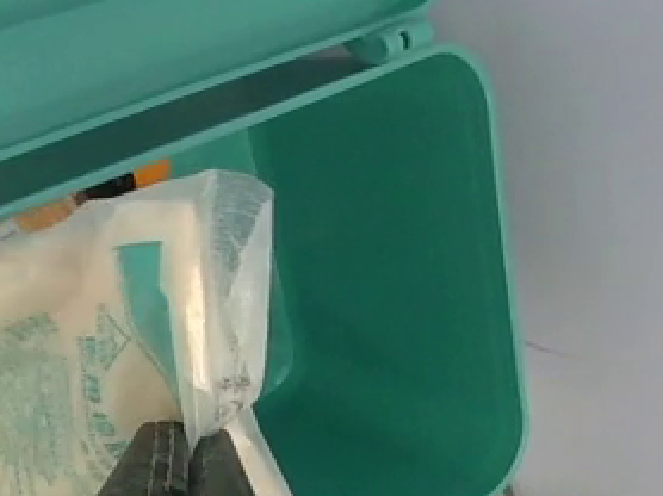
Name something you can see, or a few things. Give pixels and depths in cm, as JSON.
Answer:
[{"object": "open kit", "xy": [423, 323], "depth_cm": 35.1}]

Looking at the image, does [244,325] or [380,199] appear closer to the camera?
[244,325]

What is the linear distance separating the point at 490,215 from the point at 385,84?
0.056m

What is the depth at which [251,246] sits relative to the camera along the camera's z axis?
0.151 metres

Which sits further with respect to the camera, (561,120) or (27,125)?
(561,120)

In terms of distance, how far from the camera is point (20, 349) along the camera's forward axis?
15.6cm

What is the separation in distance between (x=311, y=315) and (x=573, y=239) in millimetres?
110

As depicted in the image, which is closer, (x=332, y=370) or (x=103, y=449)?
(x=103, y=449)

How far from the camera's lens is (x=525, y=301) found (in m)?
0.430

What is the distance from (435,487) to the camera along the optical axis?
0.332 metres

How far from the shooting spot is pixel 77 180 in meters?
0.207

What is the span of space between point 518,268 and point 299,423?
117mm

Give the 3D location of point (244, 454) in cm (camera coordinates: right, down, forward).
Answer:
(-1.3, 3.0, 13.3)

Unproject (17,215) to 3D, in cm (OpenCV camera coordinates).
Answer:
(-7.3, -0.8, 21.2)

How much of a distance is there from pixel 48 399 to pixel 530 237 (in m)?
0.279

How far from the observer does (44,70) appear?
21.6 centimetres

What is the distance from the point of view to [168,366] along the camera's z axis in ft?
0.471

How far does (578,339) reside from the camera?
1.380ft
